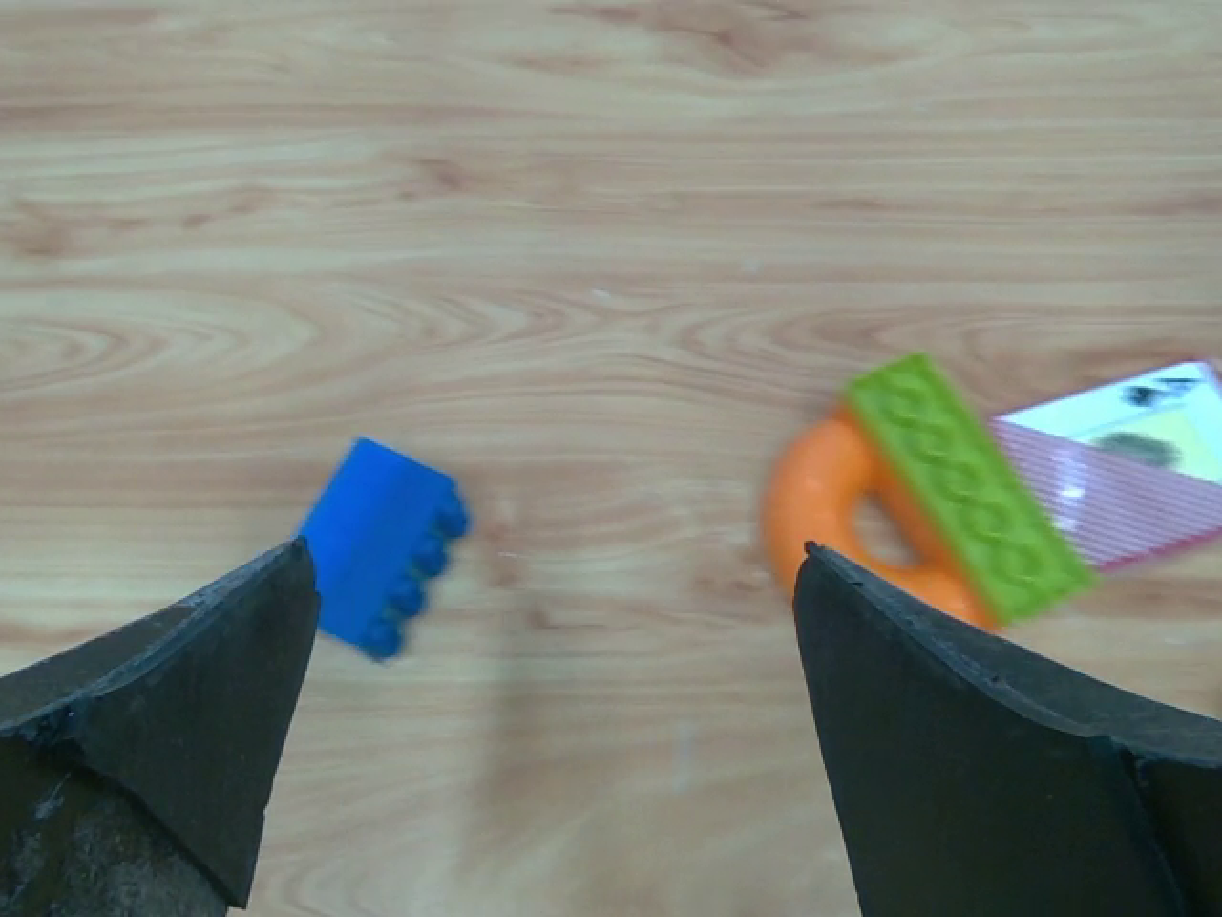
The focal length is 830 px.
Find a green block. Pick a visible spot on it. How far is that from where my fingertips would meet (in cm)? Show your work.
Where the fingertips would meet: at (557, 563), depth ≈ 14.9 cm
Green block: at (1024, 568), depth ≈ 26.2 cm
Ahead = object depth − fingertip depth = 26.2 − 14.9 = 11.3 cm
Right of the fingertips ≈ 14.8 cm
Down from the fingertips ≈ 1.5 cm
Distance = √(ahead² + right² + down²) = √(11.3² + 14.8² + 1.5²) = 18.7 cm
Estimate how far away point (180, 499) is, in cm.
31.5
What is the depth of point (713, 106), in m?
0.388
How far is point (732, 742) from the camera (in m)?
0.270
